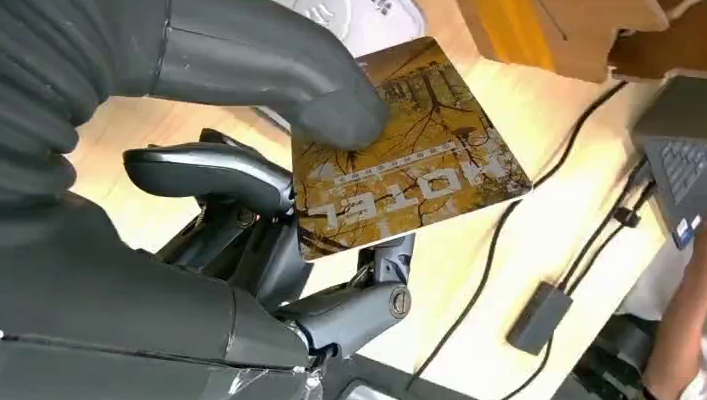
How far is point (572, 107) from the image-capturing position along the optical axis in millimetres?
342

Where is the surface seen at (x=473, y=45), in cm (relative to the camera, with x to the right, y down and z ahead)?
(7.5, -9.6, 26.6)

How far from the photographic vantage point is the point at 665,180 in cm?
44.4

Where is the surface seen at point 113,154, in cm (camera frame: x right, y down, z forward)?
(-10.1, -1.9, 18.6)

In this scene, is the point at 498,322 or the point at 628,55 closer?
the point at 628,55

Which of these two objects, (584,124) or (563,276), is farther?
(563,276)

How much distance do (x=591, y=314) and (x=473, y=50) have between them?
0.409m

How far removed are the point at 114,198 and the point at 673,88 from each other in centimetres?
45.5

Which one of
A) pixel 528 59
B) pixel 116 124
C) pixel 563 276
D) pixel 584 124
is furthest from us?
pixel 563 276

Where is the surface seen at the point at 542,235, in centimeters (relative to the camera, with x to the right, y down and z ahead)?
(17.7, 3.3, 39.7)

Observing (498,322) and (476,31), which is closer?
(476,31)

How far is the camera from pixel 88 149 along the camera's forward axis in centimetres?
18.1

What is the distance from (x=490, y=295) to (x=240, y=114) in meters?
0.284

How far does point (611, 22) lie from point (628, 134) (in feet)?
0.932

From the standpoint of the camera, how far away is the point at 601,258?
1.558ft

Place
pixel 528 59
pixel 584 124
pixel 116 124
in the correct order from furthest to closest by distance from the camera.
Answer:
pixel 584 124, pixel 528 59, pixel 116 124

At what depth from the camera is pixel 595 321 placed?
53.2 cm

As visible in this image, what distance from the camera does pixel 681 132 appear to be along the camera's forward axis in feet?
1.135

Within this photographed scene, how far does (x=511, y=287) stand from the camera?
402 mm

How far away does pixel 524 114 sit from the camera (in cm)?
31.5

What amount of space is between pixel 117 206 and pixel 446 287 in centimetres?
24.7

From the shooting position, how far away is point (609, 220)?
1.474ft

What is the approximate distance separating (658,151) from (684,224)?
18.4 cm
